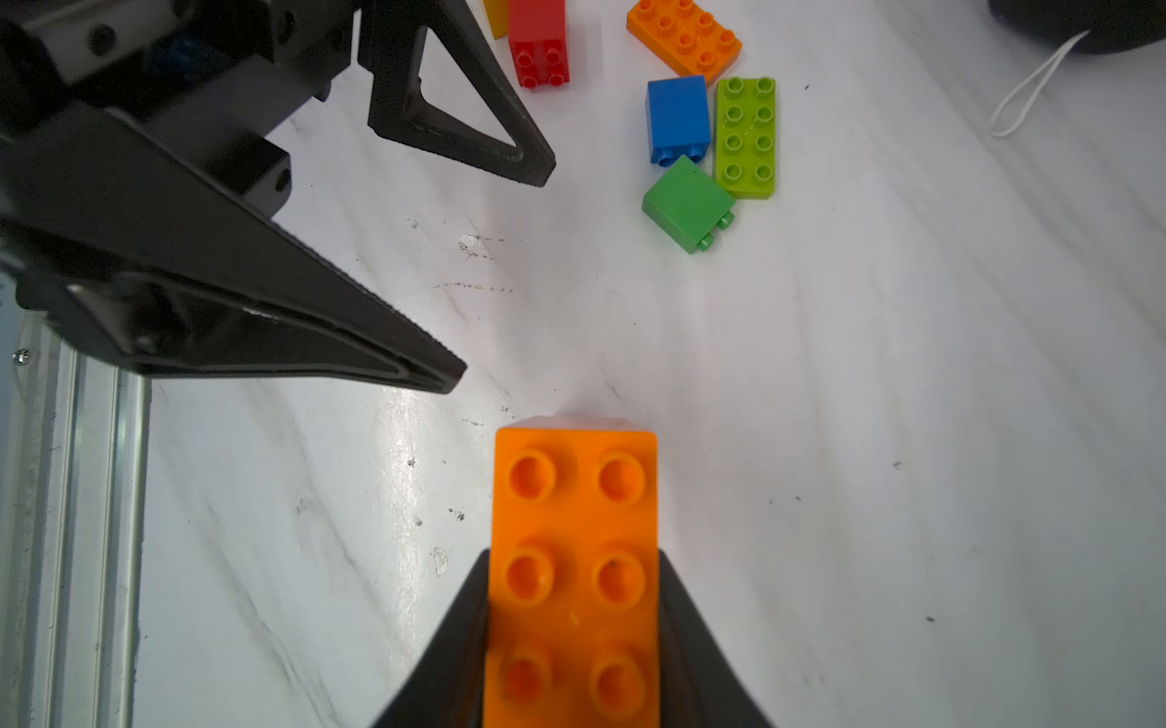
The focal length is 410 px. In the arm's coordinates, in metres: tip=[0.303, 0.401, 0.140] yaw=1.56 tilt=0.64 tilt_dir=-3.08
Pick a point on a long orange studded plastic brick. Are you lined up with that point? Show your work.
Long orange studded plastic brick: at (575, 535)
Where the gripper would land if lowered straight down: (572, 581)
Offset right in the picture ~ 0.002 m
Offset up in the picture ~ 0.016 m
Picture right, in the arm's axes = (cos(yaw), sin(yaw)) = (cos(1.56), sin(1.56)) = (0.011, 1.000)
Picture up, in the arm's axes = (-sin(yaw), cos(yaw)) = (-1.000, 0.011)
Move = offset right * picture right + offset up * picture up = 0.002 * (0.011, 1.000) + 0.016 * (-1.000, 0.011) = (-0.016, 0.002) m
Target = tip + move = (0.303, 0.401) + (-0.016, 0.002) = (0.287, 0.403) m
Length of the move = sqrt((-0.016)**2 + 0.002**2) = 0.016 m
Lined up (within 0.02 m)? 0.016 < 0.02, so yes
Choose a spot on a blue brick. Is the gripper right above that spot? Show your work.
Blue brick: at (678, 116)
Where the gripper would land if lowered straight down: (572, 581)
Offset right in the picture ~ 0.053 m
Offset up in the picture ~ 0.189 m
Picture right, in the arm's axes = (cos(yaw), sin(yaw)) = (cos(1.56), sin(1.56)) = (0.011, 1.000)
Picture up, in the arm's axes = (-sin(yaw), cos(yaw)) = (-1.000, 0.011)
Move = offset right * picture right + offset up * picture up = 0.053 * (0.011, 1.000) + 0.189 * (-1.000, 0.011) = (-0.188, 0.055) m
Target = tip + move = (0.303, 0.401) + (-0.188, 0.055) = (0.115, 0.456) m
Length of the move = sqrt((-0.188)**2 + 0.055**2) = 0.196 m
Lined up (within 0.02 m)? 0.196 >= 0.02, so no
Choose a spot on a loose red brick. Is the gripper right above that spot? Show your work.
Loose red brick: at (538, 43)
Where the gripper would land if lowered straight down: (572, 581)
Offset right in the picture ~ -0.023 m
Offset up in the picture ~ 0.224 m
Picture right, in the arm's axes = (cos(yaw), sin(yaw)) = (cos(1.56), sin(1.56)) = (0.011, 1.000)
Picture up, in the arm's axes = (-sin(yaw), cos(yaw)) = (-1.000, 0.011)
Move = offset right * picture right + offset up * picture up = -0.023 * (0.011, 1.000) + 0.224 * (-1.000, 0.011) = (-0.224, -0.021) m
Target = tip + move = (0.303, 0.401) + (-0.224, -0.021) = (0.079, 0.380) m
Length of the move = sqrt((-0.224)**2 + (-0.021)**2) = 0.225 m
Lined up (within 0.02 m)? 0.225 >= 0.02, so no
